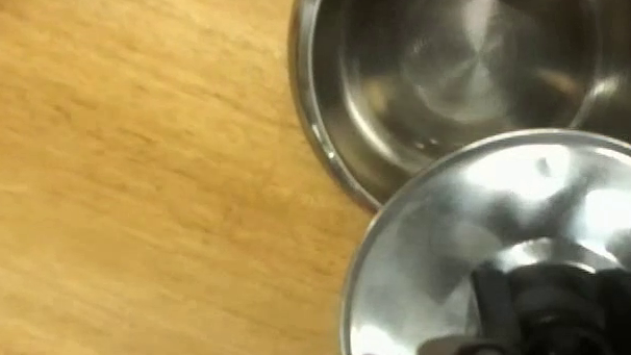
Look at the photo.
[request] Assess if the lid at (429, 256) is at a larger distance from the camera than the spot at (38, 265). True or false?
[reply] False.
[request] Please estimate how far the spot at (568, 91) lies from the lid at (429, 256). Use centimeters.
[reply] 10.2 cm.
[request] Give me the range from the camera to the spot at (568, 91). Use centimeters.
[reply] 24.9 cm.
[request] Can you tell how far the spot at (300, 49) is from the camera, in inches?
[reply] 8.2 in.
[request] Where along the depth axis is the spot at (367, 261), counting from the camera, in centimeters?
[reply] 18.4 cm.
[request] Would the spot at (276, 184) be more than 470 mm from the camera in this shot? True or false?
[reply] False.
